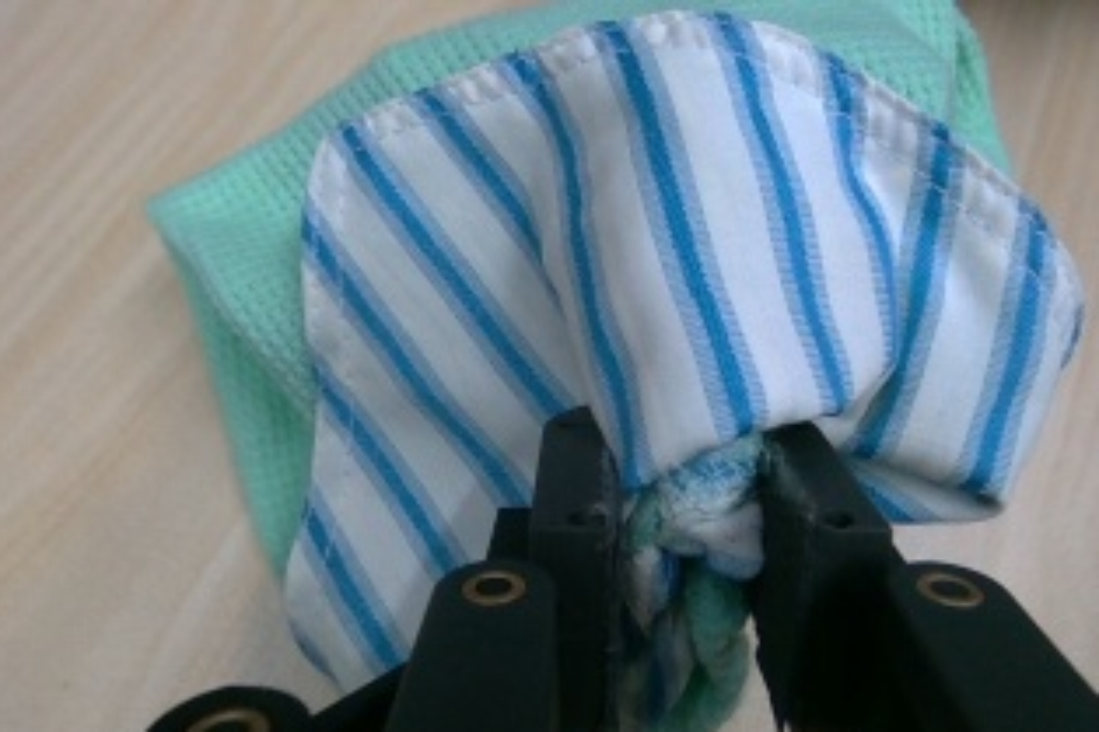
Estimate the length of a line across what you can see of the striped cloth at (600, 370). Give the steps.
Physical size ≈ 10.1 cm
Opposite edges: (316, 357), (1050, 392)
Size in the image = sqrt((1050 - 316)^2 + (392 - 357)^2) = 735 px
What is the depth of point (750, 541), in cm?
9.1
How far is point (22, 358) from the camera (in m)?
0.151
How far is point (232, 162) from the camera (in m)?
0.137
